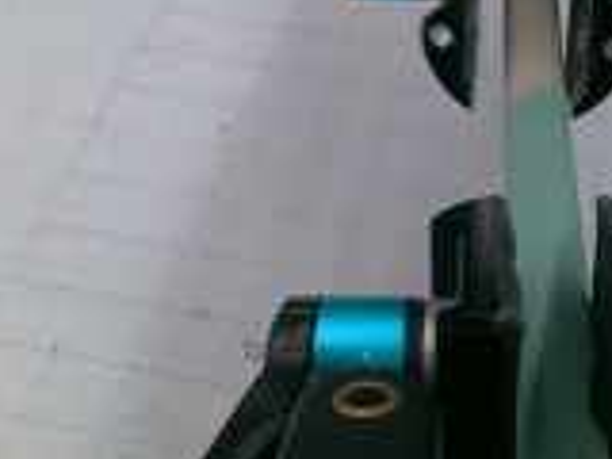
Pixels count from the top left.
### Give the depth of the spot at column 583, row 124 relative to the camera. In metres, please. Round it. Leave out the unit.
0.27

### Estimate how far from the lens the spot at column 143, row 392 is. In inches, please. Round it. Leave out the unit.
9

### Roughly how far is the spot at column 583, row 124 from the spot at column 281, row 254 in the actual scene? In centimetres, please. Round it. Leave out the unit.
11

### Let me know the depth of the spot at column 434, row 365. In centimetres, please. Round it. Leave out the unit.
8

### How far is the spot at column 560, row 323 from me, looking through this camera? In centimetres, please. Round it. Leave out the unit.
9

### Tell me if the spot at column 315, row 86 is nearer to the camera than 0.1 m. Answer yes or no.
No.

